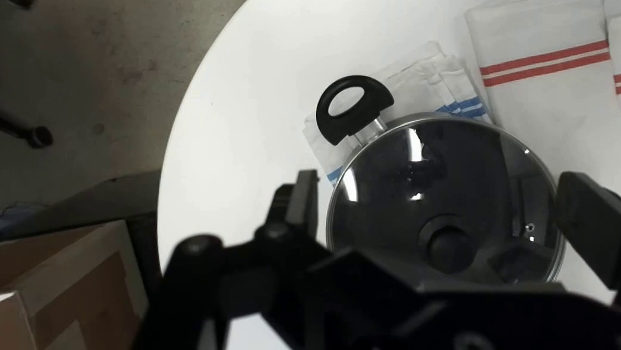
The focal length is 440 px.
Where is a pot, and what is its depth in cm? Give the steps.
Location: (443, 197)
Opposite edges: (347, 163), (563, 248)
Size in pixels = √((563 - 347)² + (248 - 163)²) = 232 px
Actual size ≈ 24.5 cm
Distance from the camera = focal length × actual size / size in pixels = 440 × 24.5 / 232 = 46.5 cm
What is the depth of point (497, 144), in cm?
45.0
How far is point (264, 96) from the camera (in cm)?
57.0
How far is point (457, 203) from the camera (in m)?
0.45
